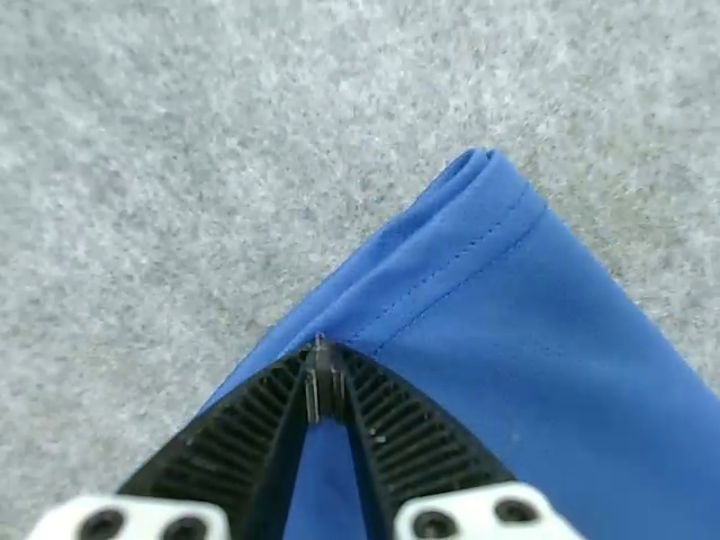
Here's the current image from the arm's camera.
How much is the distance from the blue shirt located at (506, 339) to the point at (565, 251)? 1.0 inches
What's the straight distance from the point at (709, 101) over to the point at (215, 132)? 5.4 inches
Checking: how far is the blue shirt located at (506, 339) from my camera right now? 5.1 inches
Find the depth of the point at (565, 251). 5.1 inches
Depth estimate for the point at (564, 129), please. 5.5 inches
